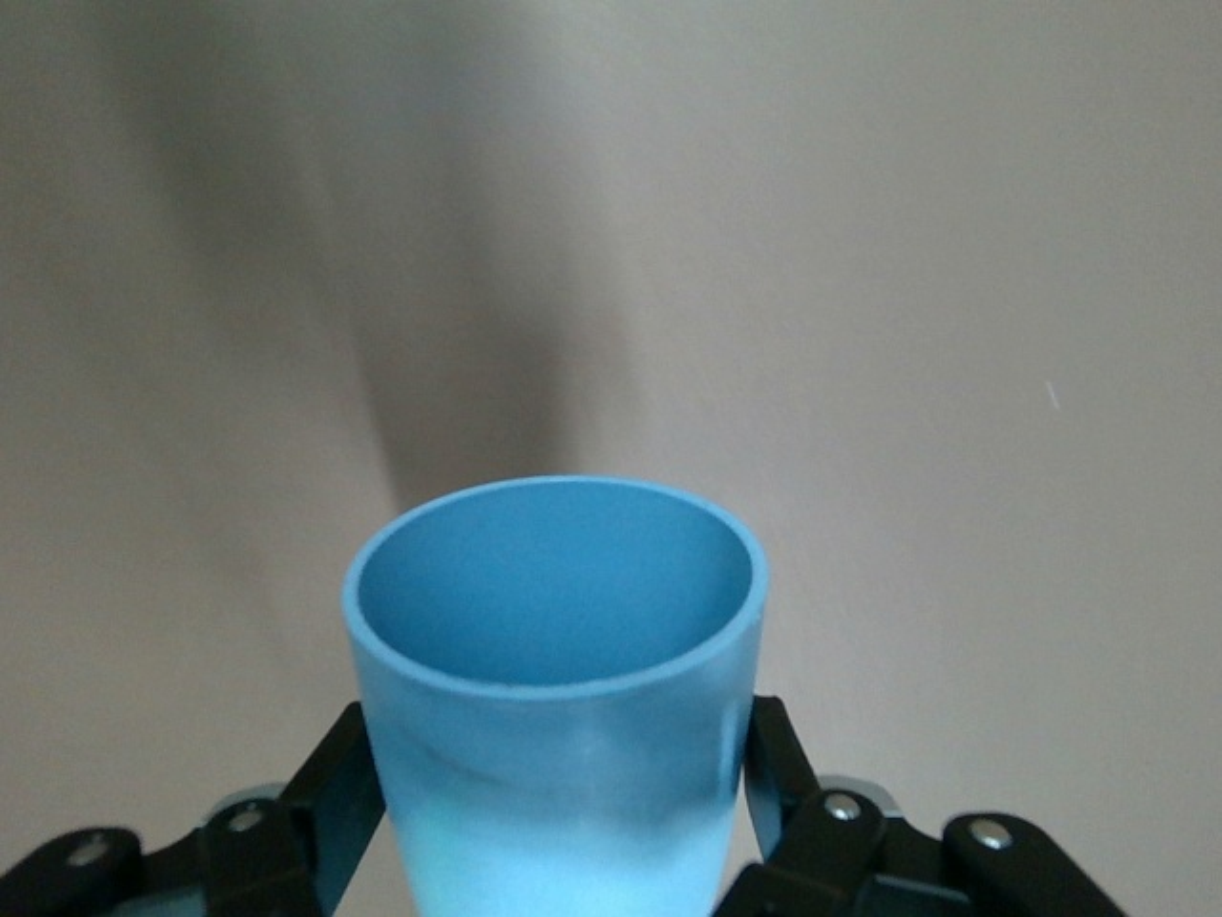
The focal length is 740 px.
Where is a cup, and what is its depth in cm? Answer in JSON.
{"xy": [554, 631], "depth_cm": 18.6}
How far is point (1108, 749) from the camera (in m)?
0.32
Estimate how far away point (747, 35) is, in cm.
25.9
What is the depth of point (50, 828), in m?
0.29
